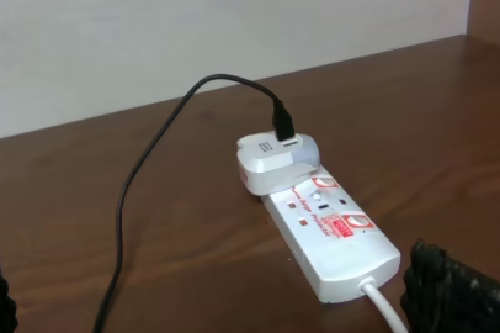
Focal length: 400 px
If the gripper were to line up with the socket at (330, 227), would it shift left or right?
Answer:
Pretty sure it's right.
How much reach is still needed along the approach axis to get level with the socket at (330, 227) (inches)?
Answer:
Close to 7.1 inches.
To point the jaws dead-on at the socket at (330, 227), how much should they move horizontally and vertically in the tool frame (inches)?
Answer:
You'd move 4.0 inches right and 4.2 inches down.
